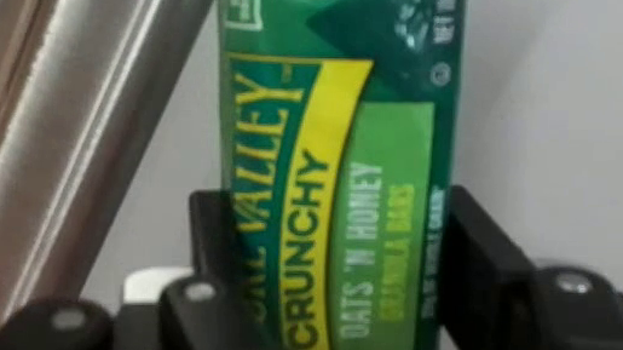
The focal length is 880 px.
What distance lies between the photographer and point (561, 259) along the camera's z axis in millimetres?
211

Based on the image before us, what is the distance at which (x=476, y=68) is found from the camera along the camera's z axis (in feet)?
0.646

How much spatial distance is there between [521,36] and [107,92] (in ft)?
0.299

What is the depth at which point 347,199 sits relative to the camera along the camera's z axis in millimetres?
150

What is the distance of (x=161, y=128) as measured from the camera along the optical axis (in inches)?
8.09

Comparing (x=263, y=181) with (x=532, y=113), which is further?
(x=532, y=113)

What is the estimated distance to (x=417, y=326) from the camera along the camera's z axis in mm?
159

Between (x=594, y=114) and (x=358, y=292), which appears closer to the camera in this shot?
(x=358, y=292)

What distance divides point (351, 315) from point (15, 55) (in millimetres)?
179

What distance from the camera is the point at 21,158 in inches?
8.13

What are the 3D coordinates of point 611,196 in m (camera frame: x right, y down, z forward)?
(0.064, 0.005, 0.206)

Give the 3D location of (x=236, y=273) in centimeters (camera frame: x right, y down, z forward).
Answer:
(-1.2, 1.6, 14.1)

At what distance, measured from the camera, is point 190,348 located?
0.109 m

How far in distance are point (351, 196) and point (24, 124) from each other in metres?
0.094

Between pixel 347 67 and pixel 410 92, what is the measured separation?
0.036ft

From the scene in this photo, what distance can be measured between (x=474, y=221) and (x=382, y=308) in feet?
0.072

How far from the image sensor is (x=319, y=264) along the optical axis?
152mm

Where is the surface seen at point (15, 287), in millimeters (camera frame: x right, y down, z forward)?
(-75, 29, 216)

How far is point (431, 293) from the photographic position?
15.8 centimetres

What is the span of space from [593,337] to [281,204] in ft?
0.174

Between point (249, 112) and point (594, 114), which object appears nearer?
point (249, 112)
